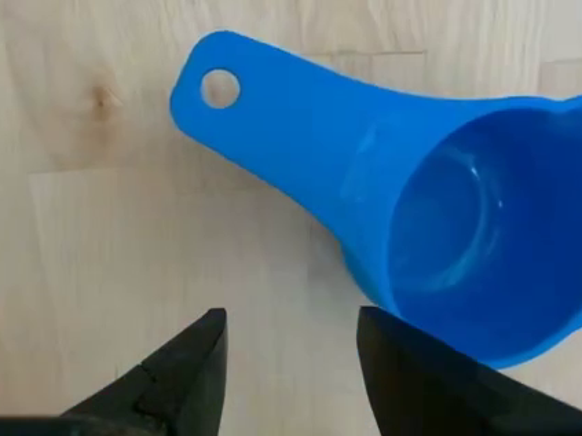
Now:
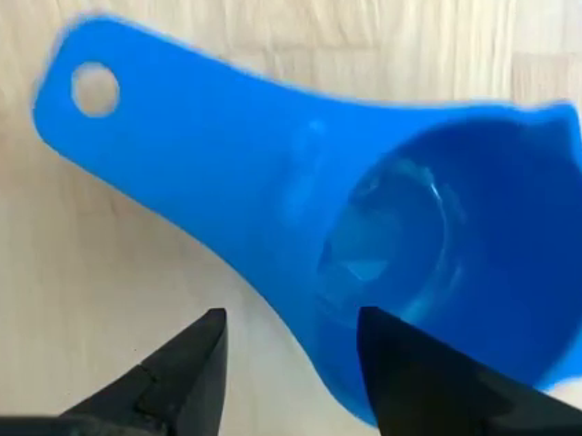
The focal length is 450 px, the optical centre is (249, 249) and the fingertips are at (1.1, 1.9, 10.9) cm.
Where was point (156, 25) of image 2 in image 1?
[260, 37]
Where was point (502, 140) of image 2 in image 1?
[535, 130]
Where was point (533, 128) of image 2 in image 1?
[561, 119]
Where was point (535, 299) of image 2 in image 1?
[560, 264]
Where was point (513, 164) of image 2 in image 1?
[544, 149]
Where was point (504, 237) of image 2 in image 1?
[535, 213]
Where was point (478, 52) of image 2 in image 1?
[510, 56]
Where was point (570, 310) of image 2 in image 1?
out of view
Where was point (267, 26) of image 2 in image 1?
[335, 36]
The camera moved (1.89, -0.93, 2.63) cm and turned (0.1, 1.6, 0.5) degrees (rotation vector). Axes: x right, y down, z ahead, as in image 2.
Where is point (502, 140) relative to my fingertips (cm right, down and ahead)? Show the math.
In image 1: (535, 130)
Lens distortion: small
Corrected for the turn = (535, 130) rotated by (-0.1, -1.6, -0.5) degrees = (517, 130)
Shift in x = 517 − 502 = 15 px
Pixels from centre = 517 − 249 = 268 px
Depth = (focal length × move right − pixels from centre × move ahead) ÷ shift = (450 × 1.89 − 268 × 2.63) ÷ 15 = (850.5 − 704.84) ÷ 15 = 145.66 ÷ 15 = 9.7 cm
Right of the camera = (x − centre x) × depth ÷ focal length = (502 − 249) × 9.7 ÷ 450 = 5.5 cm
Down from the camera = (y − centre y) × depth ÷ focal length = (140 − 249) × 9.7 ÷ 450 = -2.3 cm
Offset = (right, down, depth) − fingertips = (5.5, -2.3, 9.7) − (1.1, 1.9, 10.9) = (4.4, -4.2, -1.2) cm
Between the fingers? no
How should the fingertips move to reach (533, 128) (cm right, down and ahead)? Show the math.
In image 1: (561, 119)
Lens distortion: small
Corrected for the turn = (561, 119) rotated by (-0.1, -1.6, -0.5) degrees = (541, 120)
Shift in x = 541 − 533 = 8 px, too small to triangulate
Depth by eye ≈ 9.4 cm
Right of the camera = (x − centre x) × depth ÷ focal length = (533 − 249) × 9.4 ÷ 450 = 5.9 cm
Down from the camera = (y − centre y) × depth ÷ focal length = (128 − 249) × 9.4 ÷ 450 = -2.5 cm
Offset = (right, down, depth) − fingertips = (5.9, -2.5, 9.4) − (1.1, 1.9, 10.9) = (4.8, -4.4, -1.5) cm
Between the fingers? no
